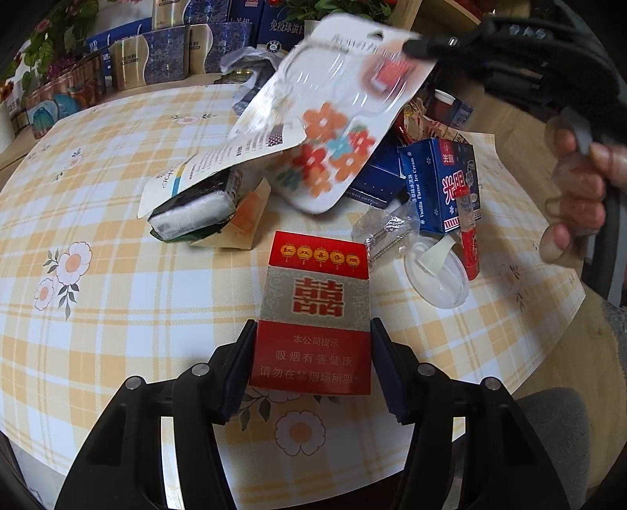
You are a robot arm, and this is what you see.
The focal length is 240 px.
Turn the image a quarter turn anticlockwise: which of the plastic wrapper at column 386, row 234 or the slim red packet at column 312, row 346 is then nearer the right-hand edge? the slim red packet
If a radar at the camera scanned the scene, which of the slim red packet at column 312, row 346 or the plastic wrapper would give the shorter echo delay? the slim red packet
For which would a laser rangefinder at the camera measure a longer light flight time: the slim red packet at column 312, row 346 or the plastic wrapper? the plastic wrapper
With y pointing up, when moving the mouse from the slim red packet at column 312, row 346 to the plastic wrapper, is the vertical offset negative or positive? positive
